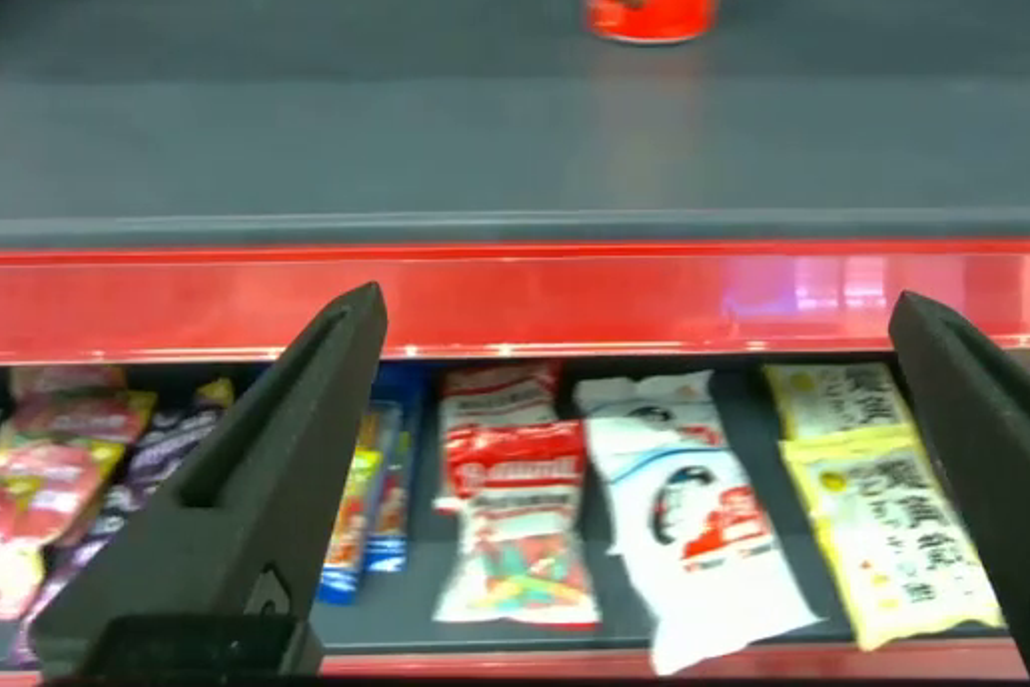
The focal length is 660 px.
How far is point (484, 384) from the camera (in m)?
0.630
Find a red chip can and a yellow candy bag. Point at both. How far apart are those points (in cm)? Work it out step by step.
Red chip can: pixel (649, 4), depth ≈ 31.8 cm
Yellow candy bag: pixel (895, 540), depth ≈ 52.9 cm
Gap in the image plane ≈ 39.0 cm
Depth gap = 52.9 − 31.8 = 21.1 cm
Total distance = √(gap in the image plane² + depth gap²) = √(39.0² + 21.1²) = 44.3 cm
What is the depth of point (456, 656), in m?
0.484
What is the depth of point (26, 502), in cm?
56.6
